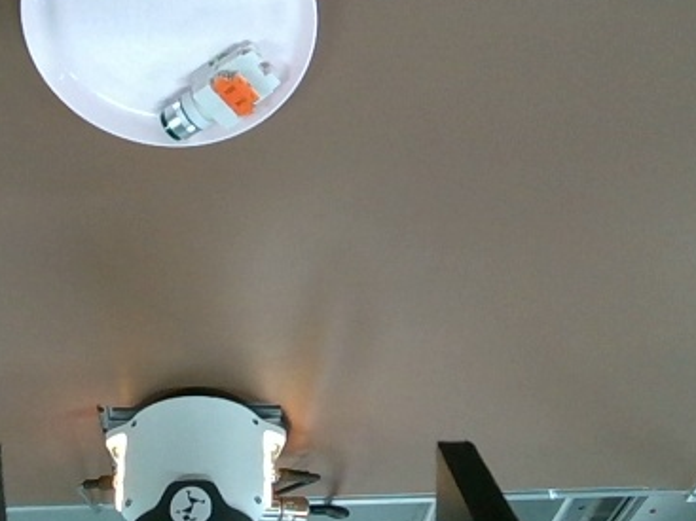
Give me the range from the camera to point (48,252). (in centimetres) 58.4 centimetres
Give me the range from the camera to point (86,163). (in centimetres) 52.6 centimetres
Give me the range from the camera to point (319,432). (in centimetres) 81.8 centimetres
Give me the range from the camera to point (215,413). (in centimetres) 73.1 centimetres
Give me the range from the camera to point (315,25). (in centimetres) 45.7 centimetres
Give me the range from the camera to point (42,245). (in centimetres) 57.7 centimetres
